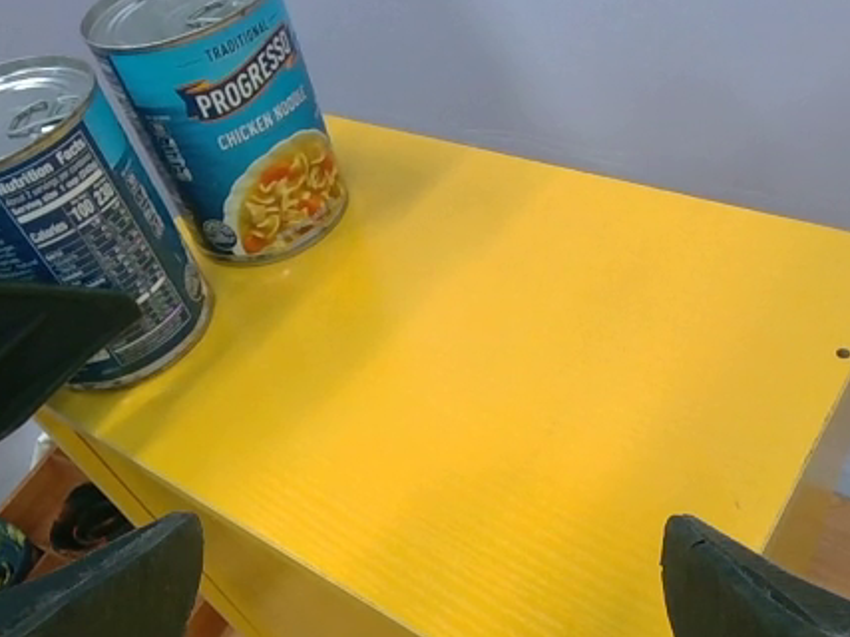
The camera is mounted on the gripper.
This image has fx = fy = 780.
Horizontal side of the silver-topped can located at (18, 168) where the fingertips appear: right
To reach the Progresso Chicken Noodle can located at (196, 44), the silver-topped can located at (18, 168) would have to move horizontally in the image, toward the right.
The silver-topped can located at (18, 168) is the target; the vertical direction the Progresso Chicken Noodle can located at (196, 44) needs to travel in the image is down.
